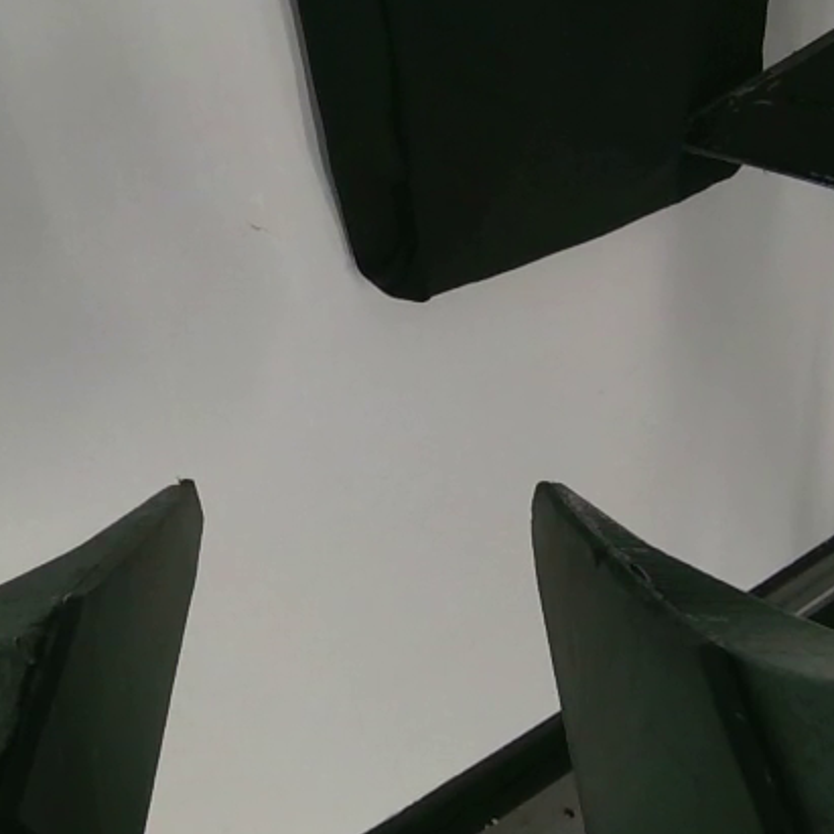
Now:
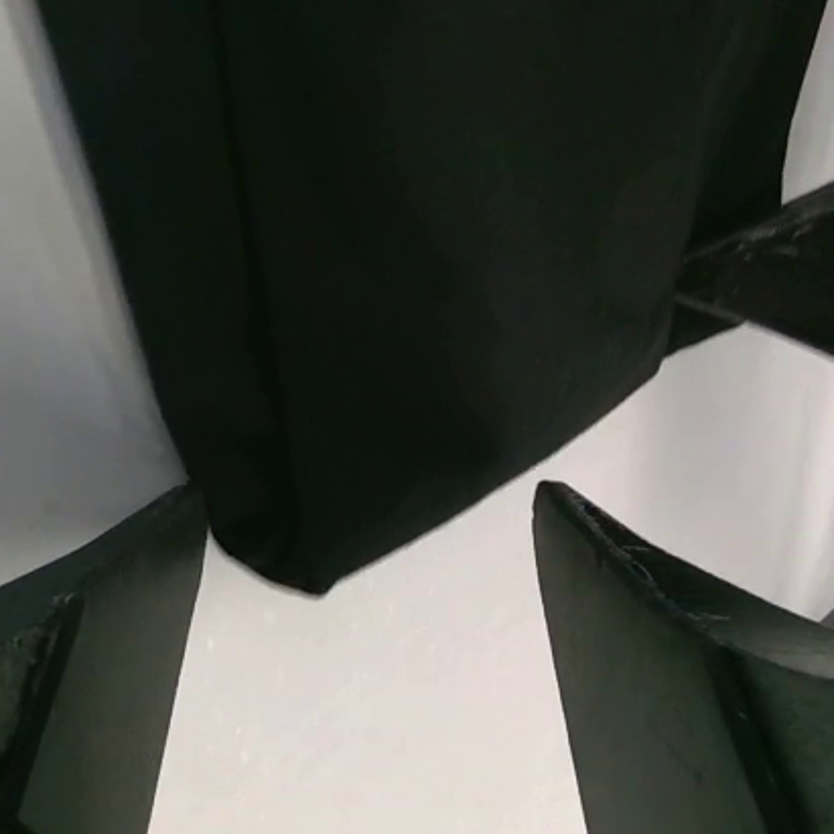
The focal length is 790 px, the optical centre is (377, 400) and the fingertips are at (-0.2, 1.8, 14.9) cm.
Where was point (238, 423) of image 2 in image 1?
[373, 171]
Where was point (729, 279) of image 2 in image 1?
[723, 128]
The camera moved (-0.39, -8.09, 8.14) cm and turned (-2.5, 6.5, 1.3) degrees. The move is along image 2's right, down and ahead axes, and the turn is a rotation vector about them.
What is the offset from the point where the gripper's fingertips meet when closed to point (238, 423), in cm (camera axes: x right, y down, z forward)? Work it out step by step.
In image 1: (373, 171)
Lens distortion: small
Corrected for the turn = (373, 171) rotated by (2.5, -6.5, -1.3) degrees = (277, 132)
Parallax in y = 132 − 423 = -291 px
Pixels from centre = 132 − 400 = -268 px
Depth = (focal length × move down − pixels from centre × move ahead) ÷ parallax = (790 × (-8.09) − (-268) × 8.14) ÷ (-291) = (-6391.1 − (-2181.52)) ÷ (-291) = -4209.58 ÷ (-291) = 14.5 cm
Right of the camera = (x − centre x) × depth ÷ focal length = (238 − 377) × 14.5 ÷ 790 = -2.6 cm
Down from the camera = (y − centre y) × depth ÷ focal length = (423 − 400) × 14.5 ÷ 790 = 0.4 cm
Offset = (right, down, depth) − fingertips = (-2.6, 0.4, 14.5) − (-0.2, 1.8, 14.9) = (-2.4, -1.4, -0.4) cm
Between the fingers? maybe
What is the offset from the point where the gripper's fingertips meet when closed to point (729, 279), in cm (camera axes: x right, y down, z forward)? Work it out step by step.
In image 1: (723, 128)
Lens distortion: small
Corrected for the turn = (723, 128) rotated by (2.5, -6.5, -1.3) degrees = (619, 94)
Parallax in y = 94 − 279 = -185 px
Pixels from centre = 94 − 400 = -306 px
Depth = (focal length × move down − pixels from centre × move ahead) ÷ parallax = (790 × (-8.09) − (-306) × 8.14) ÷ (-185) = (-6391.1 − (-2490.84)) ÷ (-185) = -3900.26 ÷ (-185) = 21.1 cm
Right of the camera = (x − centre x) × depth ÷ focal length = (729 − 377) × 21.1 ÷ 790 = 9.4 cm
Down from the camera = (y − centre y) × depth ÷ focal length = (279 − 400) × 21.1 ÷ 790 = -3.2 cm
Offset = (right, down, depth) − fingertips = (9.4, -3.2, 21.1) − (-0.2, 1.8, 14.9) = (9.6, -5.0, 6.2) cm
Between the fingers? no
